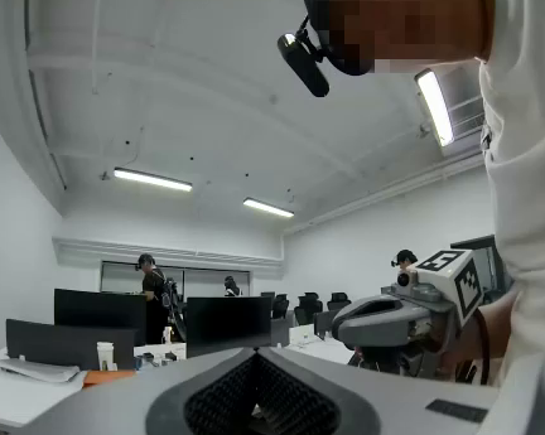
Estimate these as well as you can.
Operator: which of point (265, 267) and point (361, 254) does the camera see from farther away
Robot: point (265, 267)
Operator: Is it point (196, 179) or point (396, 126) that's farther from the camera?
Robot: point (196, 179)
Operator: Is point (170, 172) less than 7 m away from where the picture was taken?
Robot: yes
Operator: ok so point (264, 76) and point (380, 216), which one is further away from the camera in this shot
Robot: point (380, 216)
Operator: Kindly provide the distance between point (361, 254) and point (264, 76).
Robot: 3.41 m
